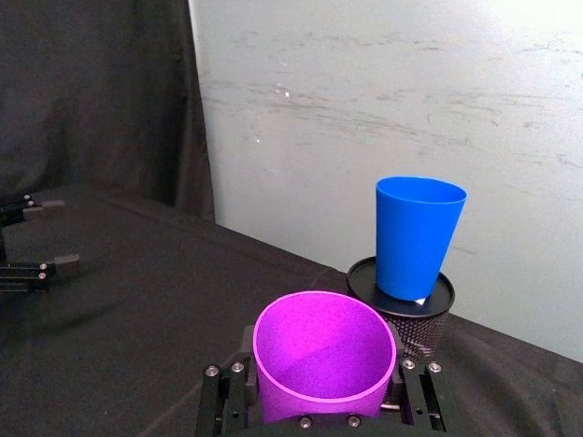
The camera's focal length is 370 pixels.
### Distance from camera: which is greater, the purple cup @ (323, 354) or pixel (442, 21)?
Of the purple cup @ (323, 354) and pixel (442, 21), the one sitting further away is pixel (442, 21).

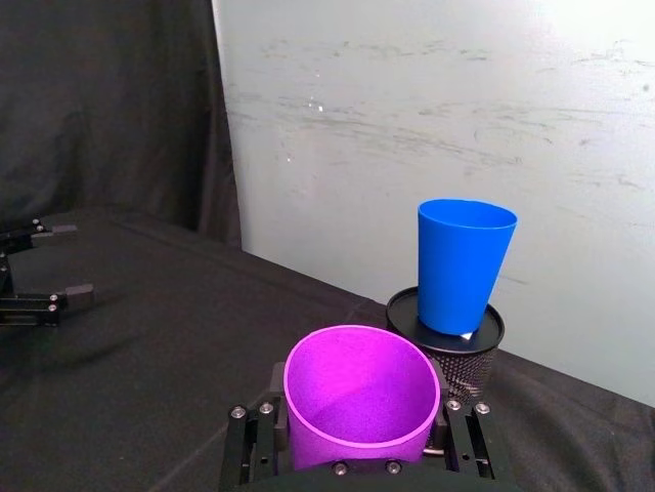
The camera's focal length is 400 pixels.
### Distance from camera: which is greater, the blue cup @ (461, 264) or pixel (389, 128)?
Of the blue cup @ (461, 264) and pixel (389, 128), the one sitting further away is pixel (389, 128).

